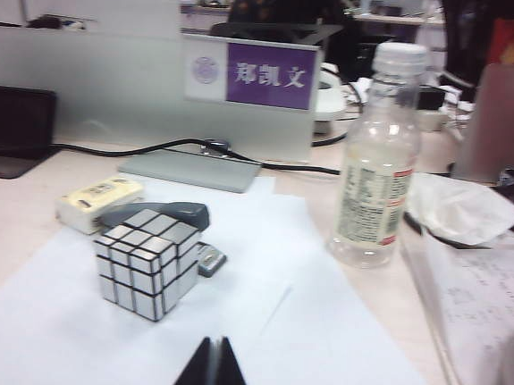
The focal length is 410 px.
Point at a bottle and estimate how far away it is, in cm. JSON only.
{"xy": [383, 138], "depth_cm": 34.4}
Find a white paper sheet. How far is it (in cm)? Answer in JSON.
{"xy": [46, 339], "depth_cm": 29.7}
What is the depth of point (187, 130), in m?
0.62
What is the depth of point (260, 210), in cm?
48.1
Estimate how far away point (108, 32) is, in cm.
71.0
